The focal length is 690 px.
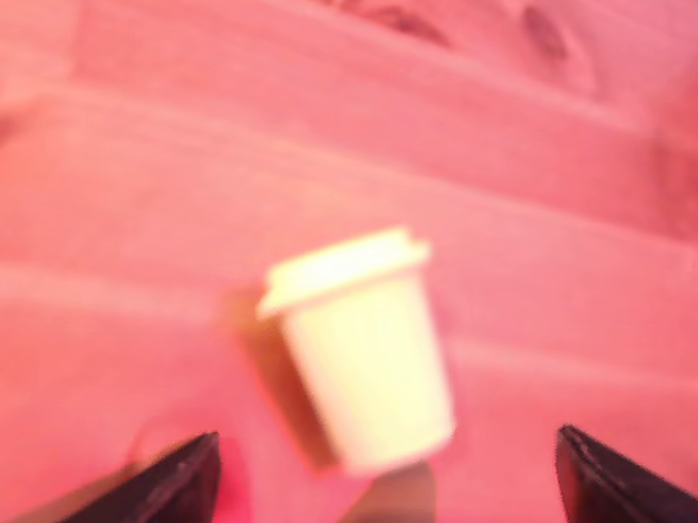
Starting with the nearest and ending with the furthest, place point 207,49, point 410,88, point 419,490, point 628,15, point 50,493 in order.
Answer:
1. point 50,493
2. point 419,490
3. point 207,49
4. point 410,88
5. point 628,15

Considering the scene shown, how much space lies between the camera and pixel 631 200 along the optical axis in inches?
8.50

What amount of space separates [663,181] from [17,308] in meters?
0.194

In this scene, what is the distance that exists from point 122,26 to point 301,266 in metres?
0.078

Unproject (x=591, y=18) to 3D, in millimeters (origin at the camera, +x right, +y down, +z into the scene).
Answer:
(84, -84, 244)

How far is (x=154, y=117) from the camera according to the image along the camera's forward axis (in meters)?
0.156

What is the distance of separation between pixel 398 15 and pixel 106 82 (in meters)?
0.089

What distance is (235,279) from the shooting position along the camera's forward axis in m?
0.148

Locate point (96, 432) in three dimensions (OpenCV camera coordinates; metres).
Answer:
(-0.046, 0.031, 0.125)

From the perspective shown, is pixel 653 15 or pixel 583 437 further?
pixel 653 15

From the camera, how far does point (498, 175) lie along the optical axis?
0.195 meters

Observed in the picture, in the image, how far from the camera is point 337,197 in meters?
0.168

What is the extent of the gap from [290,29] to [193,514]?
12.4 cm

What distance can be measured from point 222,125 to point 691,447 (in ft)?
0.490

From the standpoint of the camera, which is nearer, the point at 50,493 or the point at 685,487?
the point at 50,493

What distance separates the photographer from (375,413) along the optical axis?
0.125 m

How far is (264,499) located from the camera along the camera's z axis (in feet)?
0.435

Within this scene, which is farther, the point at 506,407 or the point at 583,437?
the point at 506,407

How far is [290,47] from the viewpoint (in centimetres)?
18.1

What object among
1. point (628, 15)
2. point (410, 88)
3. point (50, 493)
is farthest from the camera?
point (628, 15)

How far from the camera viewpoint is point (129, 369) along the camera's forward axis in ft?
0.432

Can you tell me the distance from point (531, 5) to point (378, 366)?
0.523ft

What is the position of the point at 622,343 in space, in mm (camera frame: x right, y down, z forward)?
(76, 23, 190)
